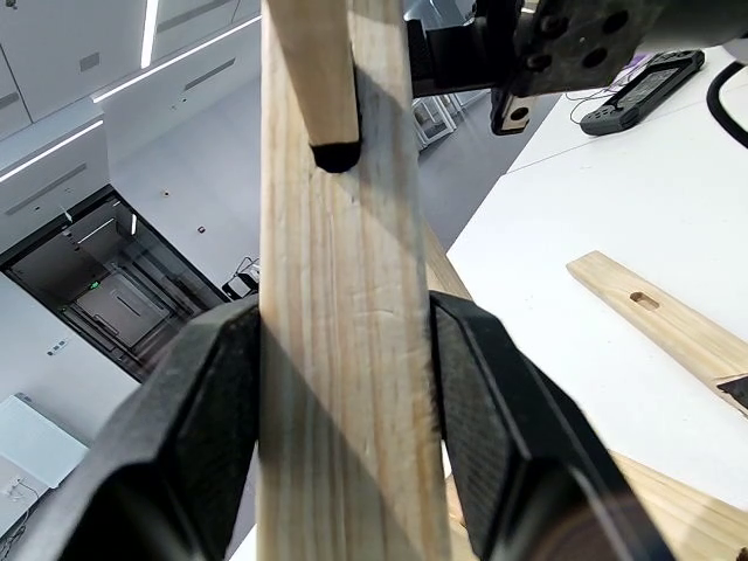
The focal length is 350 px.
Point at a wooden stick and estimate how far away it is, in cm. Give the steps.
Location: (352, 476)
Edges: (263, 280), (424, 280)
Apparent span = 424 - 263 = 161 px
Physical span ≈ 3.8 cm
Depth = focal length · physical span / apparent span = 350 · 3.8 / 161 = 8.3 cm
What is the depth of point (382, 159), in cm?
9.1
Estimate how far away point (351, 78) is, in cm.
7.6
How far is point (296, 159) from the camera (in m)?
0.092
